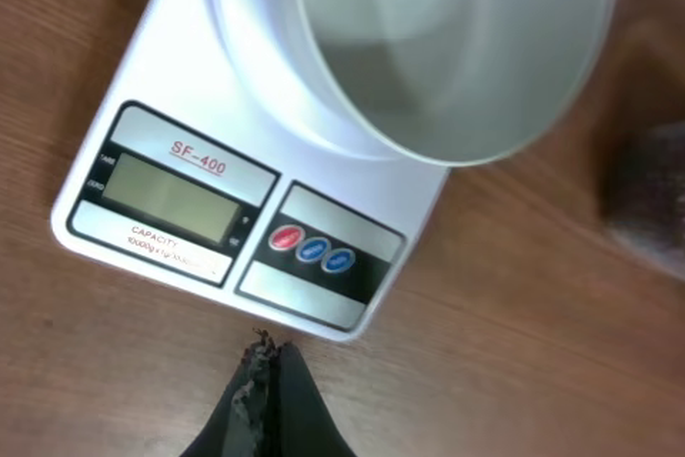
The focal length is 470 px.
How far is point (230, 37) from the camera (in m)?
0.170
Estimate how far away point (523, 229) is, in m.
0.288
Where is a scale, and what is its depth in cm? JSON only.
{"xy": [234, 196], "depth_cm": 19.4}
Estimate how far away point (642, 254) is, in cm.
29.5
